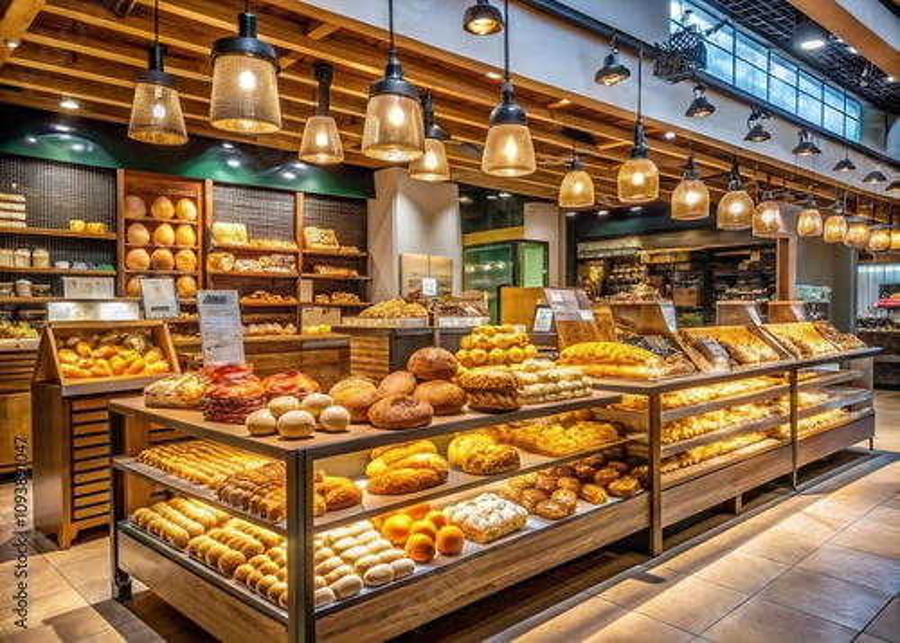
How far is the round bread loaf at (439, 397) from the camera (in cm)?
277.0
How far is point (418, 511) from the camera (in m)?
2.951
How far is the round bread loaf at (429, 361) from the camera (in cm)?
294.5
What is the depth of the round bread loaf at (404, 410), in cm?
250.0
